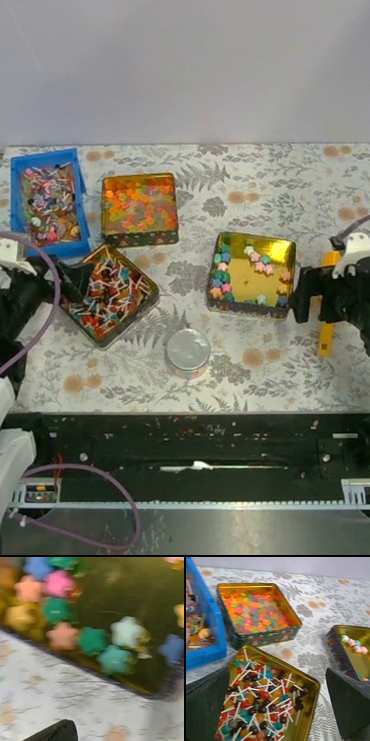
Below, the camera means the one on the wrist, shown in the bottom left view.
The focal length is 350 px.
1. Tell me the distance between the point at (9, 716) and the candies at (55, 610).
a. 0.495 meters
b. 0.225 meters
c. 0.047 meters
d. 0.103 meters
d. 0.103 meters
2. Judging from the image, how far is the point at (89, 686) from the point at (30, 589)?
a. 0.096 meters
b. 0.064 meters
a. 0.096 meters
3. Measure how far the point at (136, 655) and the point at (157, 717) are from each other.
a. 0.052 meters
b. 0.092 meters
a. 0.052 meters
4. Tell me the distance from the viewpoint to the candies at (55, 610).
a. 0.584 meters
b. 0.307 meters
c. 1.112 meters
b. 0.307 meters
